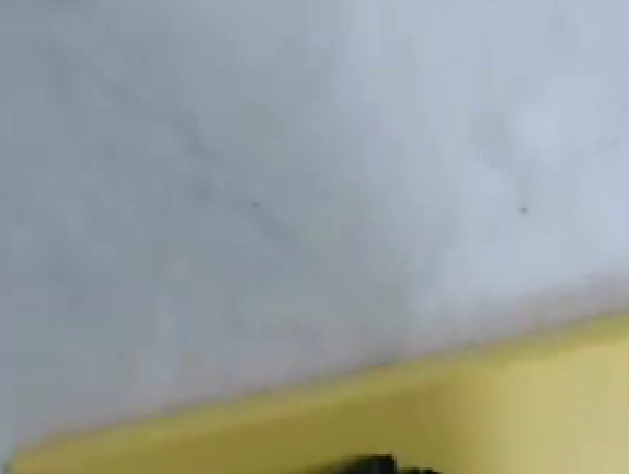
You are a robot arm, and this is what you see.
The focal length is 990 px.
Work out how far the surface at (296, 352) is from the camera's viewpoint. Use cm. -> around 12.7 cm
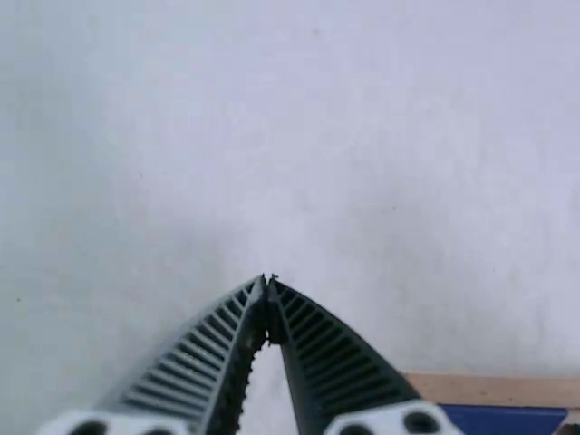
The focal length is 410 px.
Work out how far the surface at (115, 377) is from the camera's viewpoint. Use cm. -> around 14.7 cm
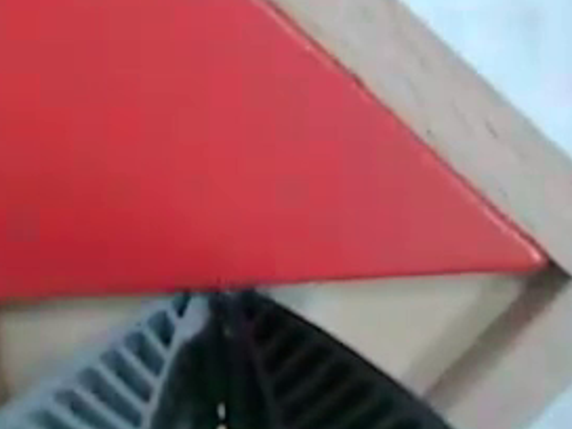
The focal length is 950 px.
Work out how far the surface at (249, 289) is from the camera's viewpoint. Use cm. -> around 11.9 cm
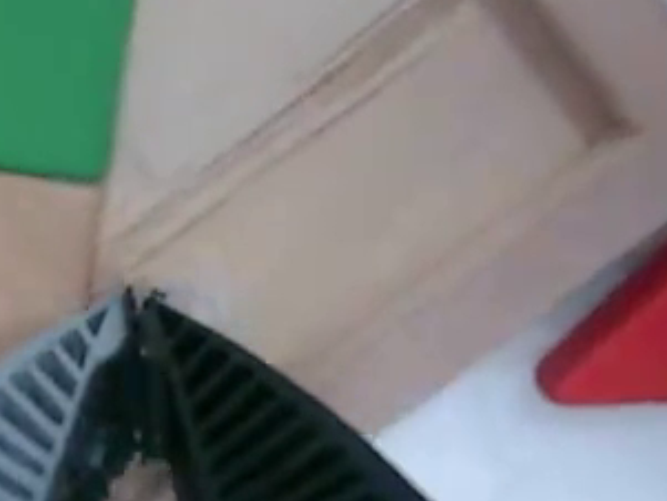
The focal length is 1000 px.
Work out how far the surface at (98, 307) is from the camera's viewpoint. Use cm. -> around 11.6 cm
